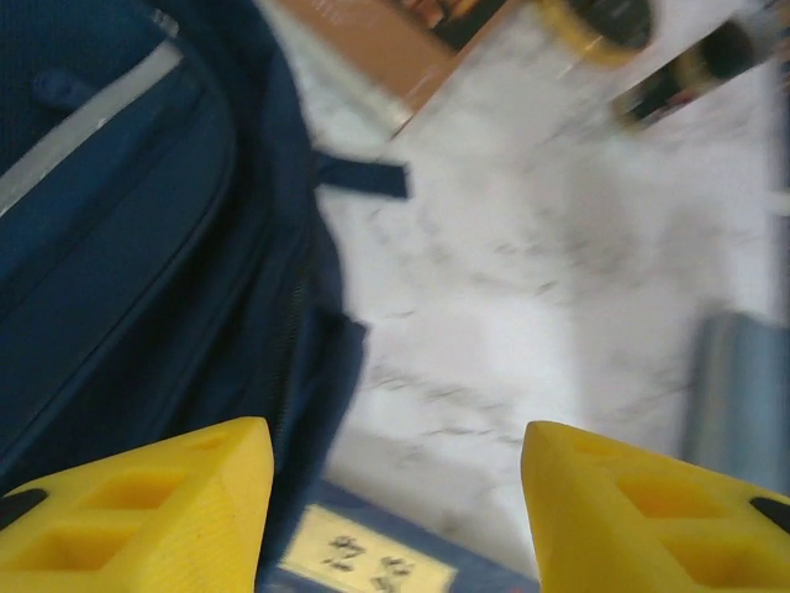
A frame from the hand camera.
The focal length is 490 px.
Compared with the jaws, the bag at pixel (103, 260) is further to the left in the image.
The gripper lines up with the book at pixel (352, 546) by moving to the left.
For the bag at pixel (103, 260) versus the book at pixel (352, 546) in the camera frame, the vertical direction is up.
